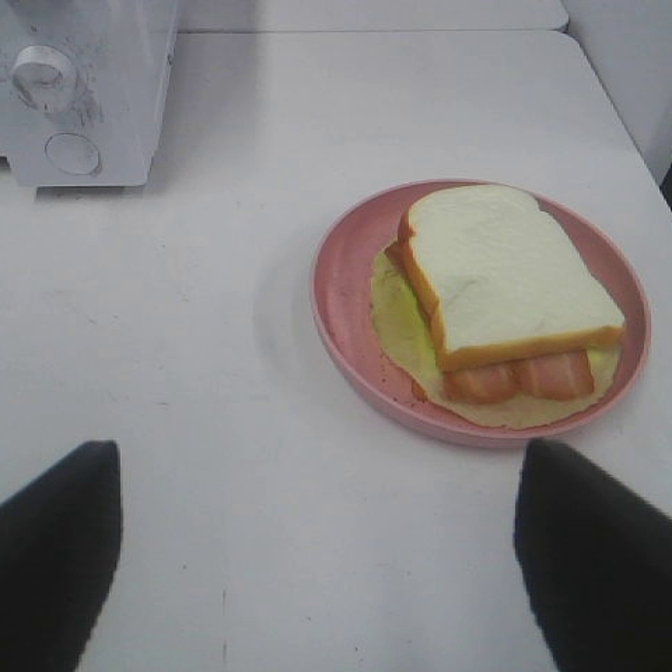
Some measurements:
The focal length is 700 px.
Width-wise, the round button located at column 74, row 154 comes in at 0.036 m.
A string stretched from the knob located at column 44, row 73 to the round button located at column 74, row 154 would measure 0.073 m.
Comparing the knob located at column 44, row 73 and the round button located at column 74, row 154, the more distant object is the round button.
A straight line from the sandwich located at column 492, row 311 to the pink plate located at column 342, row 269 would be 0.115 m long.
